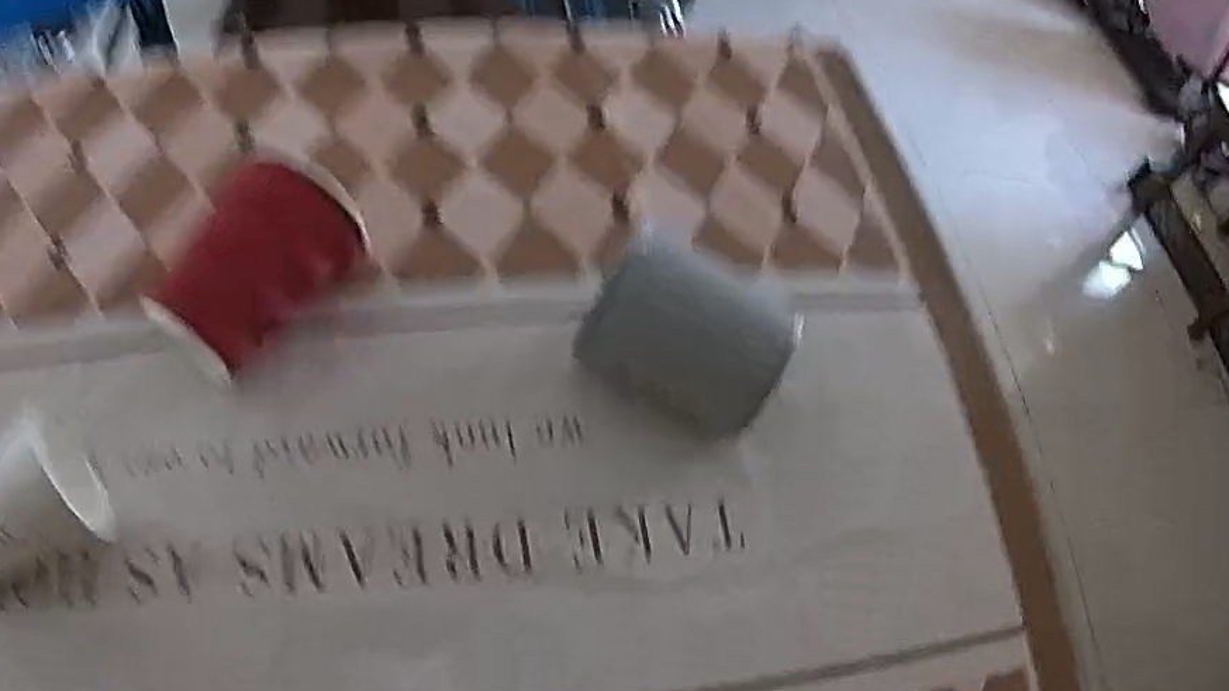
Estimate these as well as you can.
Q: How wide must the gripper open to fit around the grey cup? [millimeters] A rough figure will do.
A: About 101 mm.
